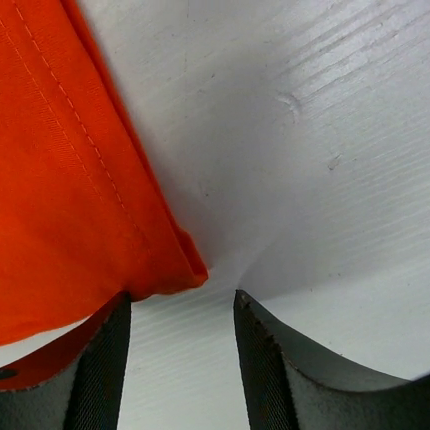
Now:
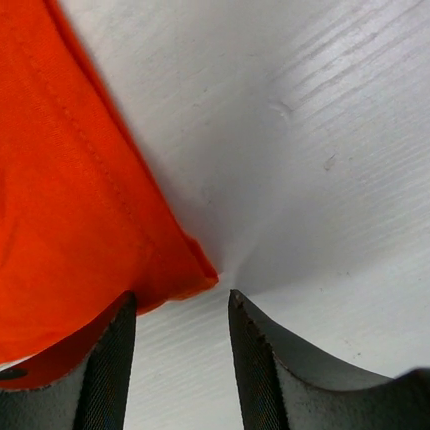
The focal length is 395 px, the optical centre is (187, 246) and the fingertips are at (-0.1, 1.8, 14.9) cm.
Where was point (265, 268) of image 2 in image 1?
[258, 267]
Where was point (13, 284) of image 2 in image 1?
out of view
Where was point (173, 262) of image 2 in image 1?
[162, 256]
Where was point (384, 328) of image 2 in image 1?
[368, 330]
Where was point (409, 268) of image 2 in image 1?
[400, 273]
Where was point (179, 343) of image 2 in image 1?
[161, 337]
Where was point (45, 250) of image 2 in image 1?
[26, 235]
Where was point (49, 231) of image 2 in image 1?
[32, 215]
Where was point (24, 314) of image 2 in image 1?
out of view
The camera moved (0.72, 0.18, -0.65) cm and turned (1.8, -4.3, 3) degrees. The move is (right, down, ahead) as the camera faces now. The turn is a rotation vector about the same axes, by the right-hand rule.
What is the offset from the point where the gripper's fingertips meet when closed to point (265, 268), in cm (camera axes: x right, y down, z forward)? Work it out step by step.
Match in image 1: (258, 267)
Lens distortion: small
With the camera's turn undone = (258, 267) rotated by (-1.8, 4.3, -3) degrees = (291, 275)
Parallax in x = 291 - 265 = 26 px
Pixels from centre = 291 - 187 = 104 px
Depth = (focal length * move right - pixels from centre * move ahead) / parallax = (395 * 0.72 - 104 * (-0.65)) / 26 = (284.4 - (-67.6)) / 26 = 352 / 26 = 13.5 cm
Right of the camera = (x - centre x) * depth / focal length = (265 - 187) * 13.5 / 395 = 2.7 cm
Down from the camera = (y - centre y) * depth / focal length = (268 - 246) * 13.5 / 395 = 0.8 cm
From the fingertips = (right, down, depth) - fingertips = (2.7, 0.8, 13.5) - (-0.1, 1.8, 14.9) = (2.8, -1.0, -1.4) cm
If I closed now, would that point be between the fingertips? maybe
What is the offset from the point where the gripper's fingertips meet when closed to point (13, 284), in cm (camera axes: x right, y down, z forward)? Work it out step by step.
Match in image 1: out of view, so can't triangulate
Depth: about 15.4 cm
Right of the camera = (x - centre x) * depth / focal length = (13 - 187) * 15.4 / 395 = -6.8 cm
Down from the camera = (y - centre y) * depth / focal length = (284 - 246) * 15.4 / 395 = 1.5 cm
From the fingertips = (right, down, depth) - fingertips = (-6.8, 1.5, 15.4) - (-0.1, 1.8, 14.9) = (-6.7, -0.3, 0.5) cm
If I closed now, would that point be between the fingertips? no
